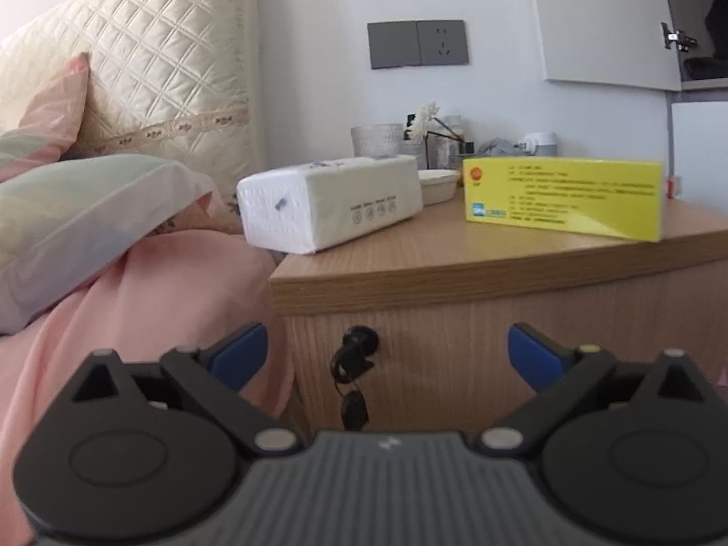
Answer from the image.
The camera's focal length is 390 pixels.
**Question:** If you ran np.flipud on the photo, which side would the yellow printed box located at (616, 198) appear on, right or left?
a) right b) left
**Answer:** a

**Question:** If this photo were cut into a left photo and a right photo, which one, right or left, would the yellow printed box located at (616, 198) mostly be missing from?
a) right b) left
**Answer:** b

